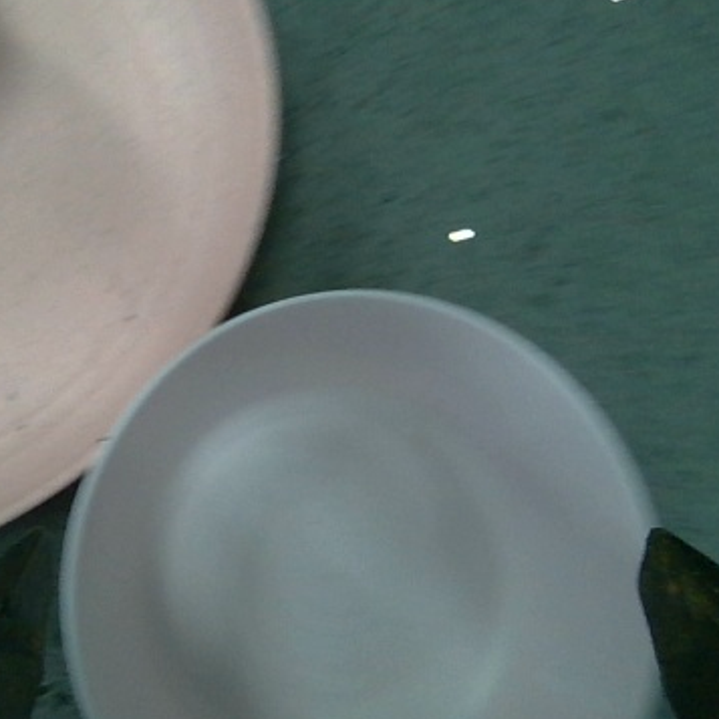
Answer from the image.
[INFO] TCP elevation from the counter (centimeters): 10.7
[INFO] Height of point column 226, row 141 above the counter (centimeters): 2.3
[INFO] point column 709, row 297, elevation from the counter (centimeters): 0.0
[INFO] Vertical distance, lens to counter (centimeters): 20.9
